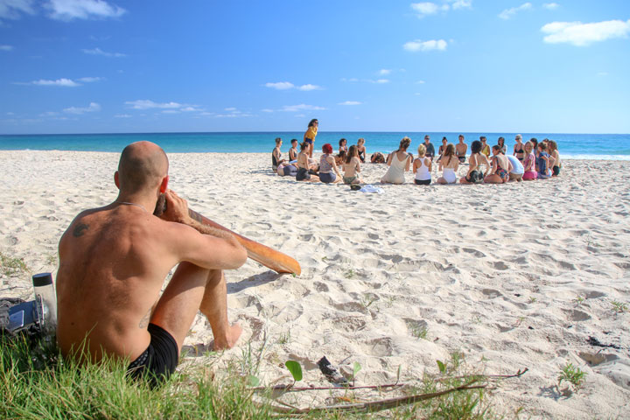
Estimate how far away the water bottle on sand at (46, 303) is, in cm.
206.6
